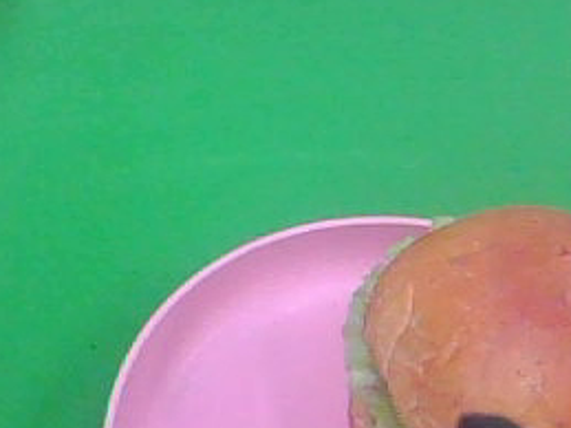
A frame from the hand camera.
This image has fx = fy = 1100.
Prompt: Tell me which of the surface at (523, 283) and the surface at (292, 148) sits nearer to the lens.
Response: The surface at (523, 283).

Prompt: Tell me which of the burger at pixel (541, 371) and the surface at (40, 274) sits nearer to the lens.
Response: The burger at pixel (541, 371).

Prompt: Tell me which of the surface at (547, 51) and the surface at (499, 259) sits nearer to the lens.
Response: The surface at (499, 259).

